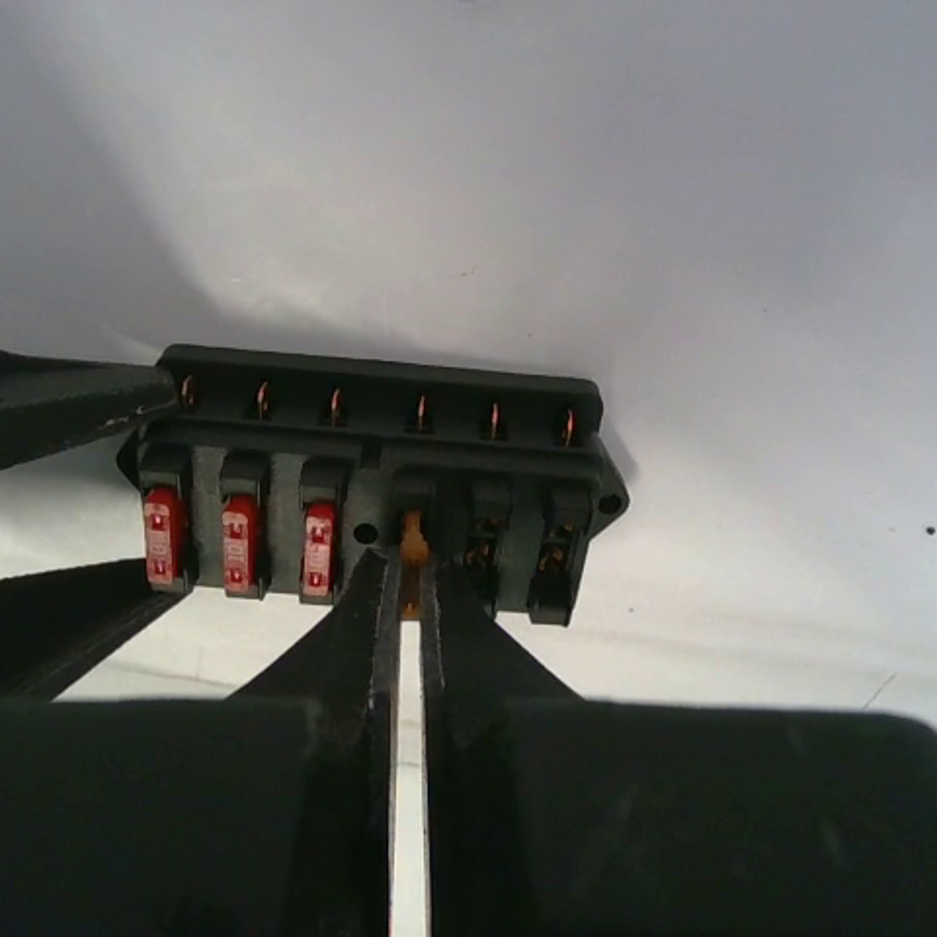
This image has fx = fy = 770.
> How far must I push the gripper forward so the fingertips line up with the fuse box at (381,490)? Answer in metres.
Around 0.012 m
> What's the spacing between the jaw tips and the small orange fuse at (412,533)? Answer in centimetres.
Around 0.8 cm
